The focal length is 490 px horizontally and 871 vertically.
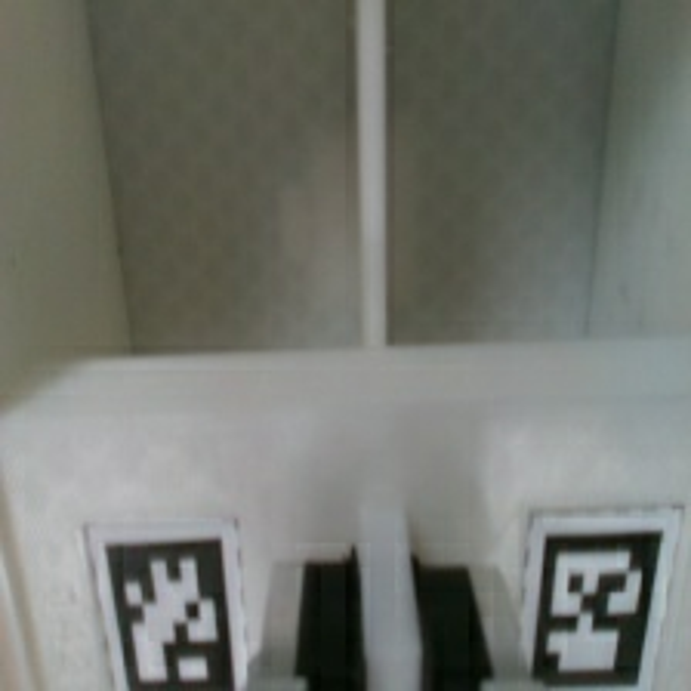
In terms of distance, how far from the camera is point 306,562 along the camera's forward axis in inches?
3.00

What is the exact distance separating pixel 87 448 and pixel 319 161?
0.228 feet

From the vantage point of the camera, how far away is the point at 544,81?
0.120 meters

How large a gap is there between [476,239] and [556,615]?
0.064 metres

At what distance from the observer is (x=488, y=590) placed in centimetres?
7.3

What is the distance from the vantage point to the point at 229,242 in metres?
0.128

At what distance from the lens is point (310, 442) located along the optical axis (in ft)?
0.235

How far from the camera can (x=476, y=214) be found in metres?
0.127

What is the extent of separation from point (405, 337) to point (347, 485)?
0.065 m

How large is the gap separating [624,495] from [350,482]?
0.137 feet

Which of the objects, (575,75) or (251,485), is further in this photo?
(575,75)

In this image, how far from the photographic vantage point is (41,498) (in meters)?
0.073

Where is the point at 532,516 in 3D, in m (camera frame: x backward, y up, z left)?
(-0.075, -0.015, -0.028)

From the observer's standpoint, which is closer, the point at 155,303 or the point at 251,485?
the point at 251,485

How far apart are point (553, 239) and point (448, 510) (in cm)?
7.3

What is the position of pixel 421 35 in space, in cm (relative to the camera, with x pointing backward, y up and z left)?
(-11.7, 4.1, -1.7)

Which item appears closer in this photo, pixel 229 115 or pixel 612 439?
pixel 612 439

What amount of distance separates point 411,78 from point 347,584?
2.93 inches

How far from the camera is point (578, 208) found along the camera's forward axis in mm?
127

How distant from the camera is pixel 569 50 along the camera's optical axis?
11.8 cm

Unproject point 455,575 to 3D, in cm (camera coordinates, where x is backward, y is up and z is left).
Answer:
(-7.4, -2.0, -1.6)
